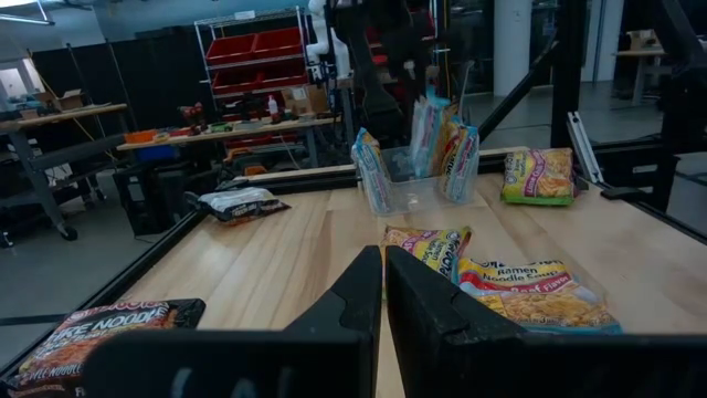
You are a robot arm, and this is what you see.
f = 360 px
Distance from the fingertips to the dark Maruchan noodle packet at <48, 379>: 0.352 m.
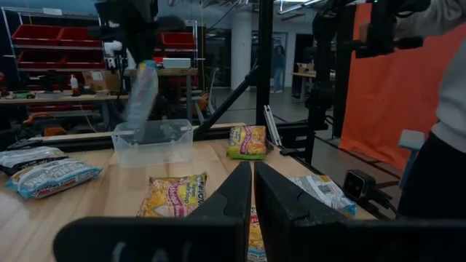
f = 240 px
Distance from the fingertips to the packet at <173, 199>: 0.315 m.
